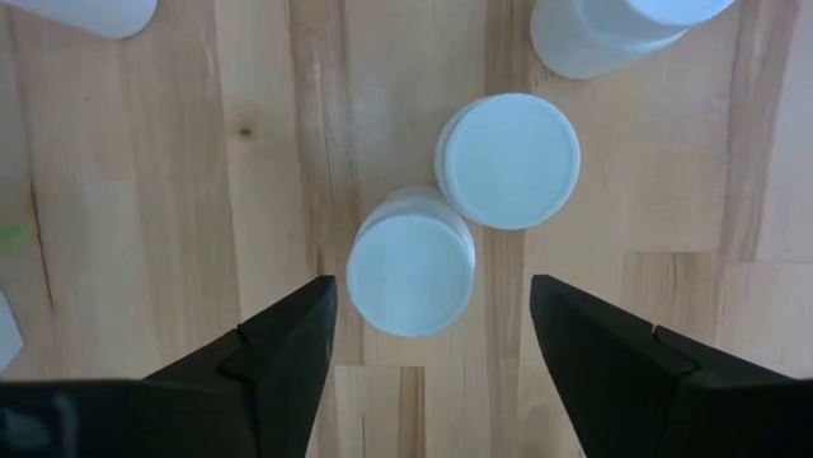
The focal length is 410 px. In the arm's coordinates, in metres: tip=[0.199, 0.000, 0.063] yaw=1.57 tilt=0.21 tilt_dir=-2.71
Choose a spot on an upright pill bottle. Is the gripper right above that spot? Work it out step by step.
Upright pill bottle: at (409, 270)
Spot straight below the gripper: (442, 293)
Error right in the image ≈ -0.009 m
Error up in the image ≈ 0.006 m
Image right, in the arm's axes = (cos(yaw), sin(yaw)) = (cos(1.57), sin(1.57)) = (0.001, 1.000)
Image up, in the arm's axes = (-sin(yaw), cos(yaw)) = (-1.000, 0.001)
Move = error right · image right + error up · image up = -0.009 · (0.001, 1.000) + 0.006 · (-1.000, 0.001) = (-0.006, -0.009) m
Target = tip + move = (0.199, 0.000) + (-0.006, -0.009) = (0.193, -0.009) m
Distance to move = √((-0.006)² + (-0.009)²) = 0.011 m
Lined up (within 0.02 m)? 0.011 < 0.02, so yes
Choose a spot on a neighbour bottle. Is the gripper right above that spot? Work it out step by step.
Neighbour bottle: at (508, 158)
Spot straight below the gripper: (442, 293)
Error right in the image ≈ 0.017 m
Error up in the image ≈ 0.036 m
Image right, in the arm's axes = (cos(yaw), sin(yaw)) = (cos(1.57), sin(1.57)) = (0.001, 1.000)
Image up, in the arm's axes = (-sin(yaw), cos(yaw)) = (-1.000, 0.001)
Move = error right · image right + error up · image up = 0.017 · (0.001, 1.000) + 0.036 · (-1.000, 0.001) = (-0.036, 0.017) m
Target = tip + move = (0.199, 0.000) + (-0.036, 0.017) = (0.163, 0.017) m
Distance to move = √((-0.036)² + 0.017²) = 0.040 m
Lined up (within 0.02 m)? 0.040 ≥ 0.02, so no
